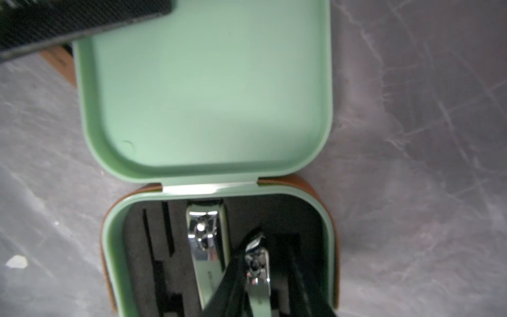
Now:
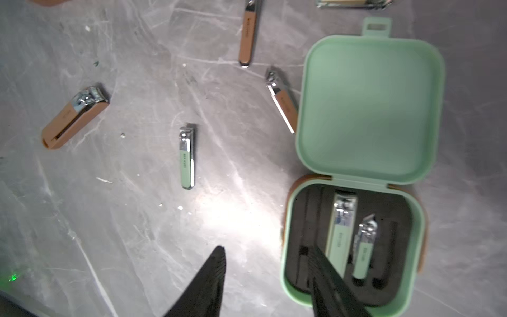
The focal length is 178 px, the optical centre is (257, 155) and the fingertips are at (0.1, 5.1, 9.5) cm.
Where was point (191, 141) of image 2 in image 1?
out of view
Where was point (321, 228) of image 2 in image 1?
[185, 268]
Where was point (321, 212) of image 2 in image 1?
[175, 243]
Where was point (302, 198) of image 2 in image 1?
[136, 225]
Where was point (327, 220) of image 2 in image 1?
[188, 254]
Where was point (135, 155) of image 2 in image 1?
out of view
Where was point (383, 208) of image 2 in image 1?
[270, 216]
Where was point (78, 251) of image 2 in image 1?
out of view
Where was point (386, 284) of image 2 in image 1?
out of view
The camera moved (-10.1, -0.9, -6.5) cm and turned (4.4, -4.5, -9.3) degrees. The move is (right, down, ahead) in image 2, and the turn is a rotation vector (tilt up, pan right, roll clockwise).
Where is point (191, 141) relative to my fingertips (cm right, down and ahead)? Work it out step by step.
Same point in image 1: out of view, so can't triangulate
Estimated depth ≈ 17.1 cm
Right of the camera = (x − centre x) × depth / focal length = (191 − 257) × 17.1 / 178 = -6.3 cm
Down from the camera = (y − centre y) × depth / focal length = (141 − 155) × 17.1 / 178 = -1.3 cm
From the fingertips = (right, down, depth) − fingertips = (-6.3, -1.3, 17.1) − (0.1, 5.1, 9.5) = (-6.4, -6.4, 7.6) cm
Would the fingertips close on that exact spot? no
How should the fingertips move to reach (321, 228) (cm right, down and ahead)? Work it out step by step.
Same point in image 1: (185, 268)
Lens distortion: small
Corrected for the turn = (185, 268) rotated by (-4.4, 4.5, 9.3) degrees = (179, 271)
Parallax in x = 179 − 321 = -142 px
Pixels from centre = 179 − 257 = -78 px
Depth = (focal length × move right − pixels from centre × move ahead) / parallax = (178 × (-10.1) − (-78) × (-6.5)) / (-142) = (-1797.8 − 507) / (-142) = -2304.8 / (-142) = 16.2 cm
Right of the camera ≈ 5.9 cm
Down from the camera ≈ 6.2 cm
From the fingertips = (right, down, depth) − fingertips = (5.9, 6.2, 16.2) − (0.1, 5.1, 9.5) = (5.8, 1.1, 6.7) cm
Would the fingertips close on that exact spot? no
